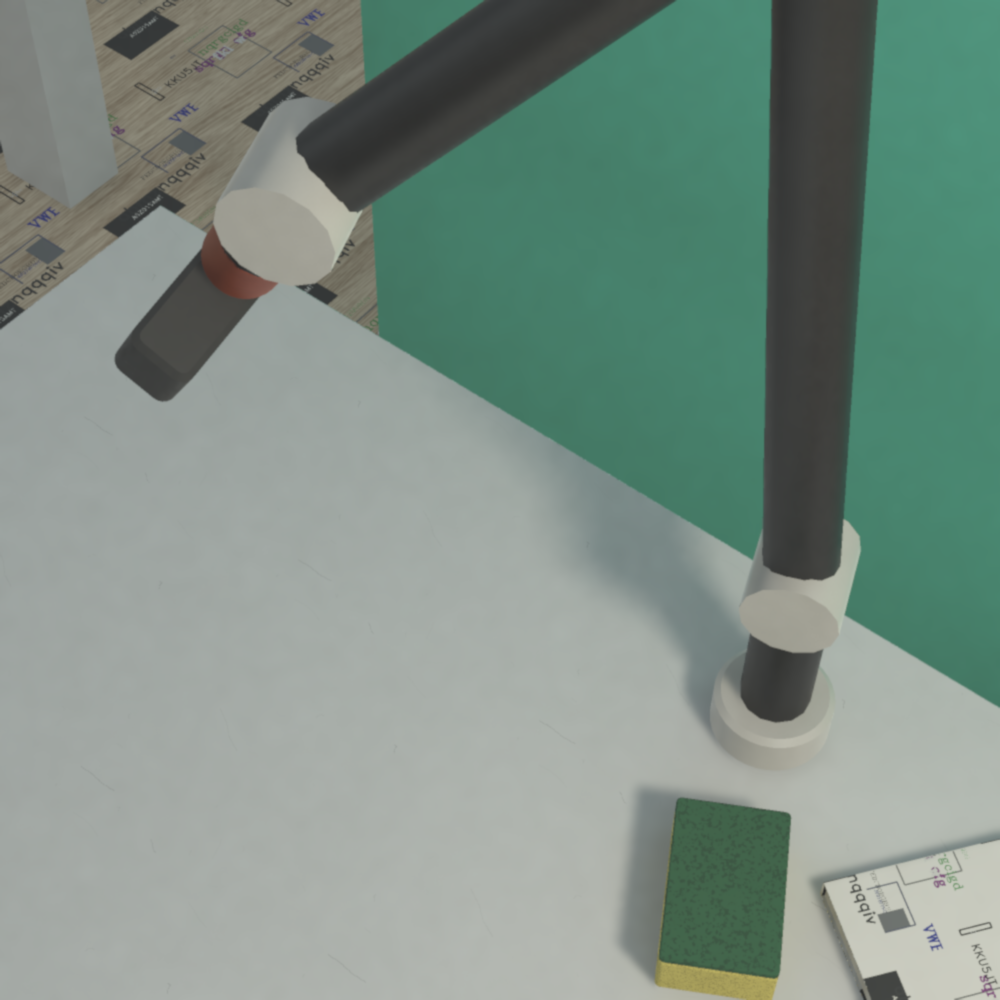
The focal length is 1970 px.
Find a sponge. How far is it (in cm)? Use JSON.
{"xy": [724, 900], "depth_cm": 113.9}
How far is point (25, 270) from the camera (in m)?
2.368
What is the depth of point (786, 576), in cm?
110.3
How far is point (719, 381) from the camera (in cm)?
166.8
